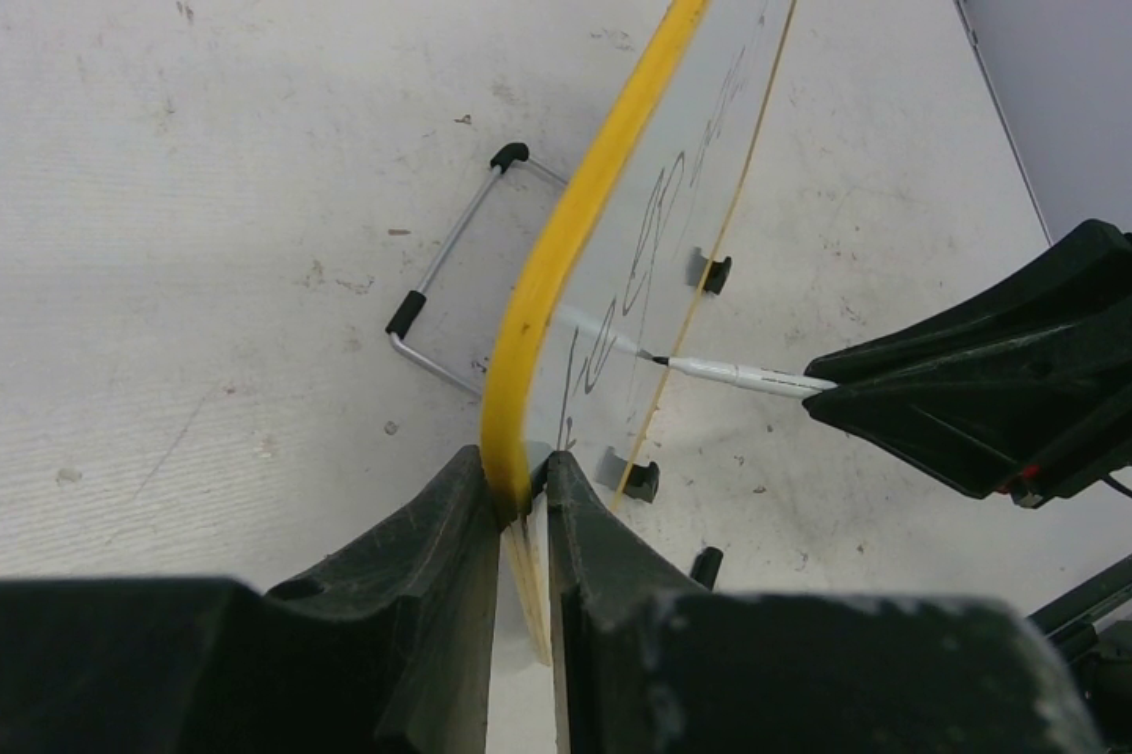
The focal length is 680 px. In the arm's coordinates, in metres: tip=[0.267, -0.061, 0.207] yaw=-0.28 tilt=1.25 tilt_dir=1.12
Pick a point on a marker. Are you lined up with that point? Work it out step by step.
Marker: at (752, 377)
Going straight down, the gripper lands at: (335, 539)
Error right in the image: about 0.145 m
Error up in the image: about 0.066 m
Image right, in the arm's axes = (cos(yaw), sin(yaw)) = (cos(-0.28), sin(-0.28)) = (0.961, -0.276)
Image up, in the arm's axes = (-sin(yaw), cos(yaw)) = (0.276, 0.961)
Move = error right * image right + error up * image up = 0.145 * (0.961, -0.276) + 0.066 * (0.276, 0.961) = (0.158, 0.023) m
Goal = tip + move = (0.267, -0.061) + (0.158, 0.023) = (0.425, -0.038) m
Length of the move = sqrt(0.158^2 + 0.023^2) = 0.160 m
Lined up (within 0.02 m)? 0.160 >= 0.02, so no
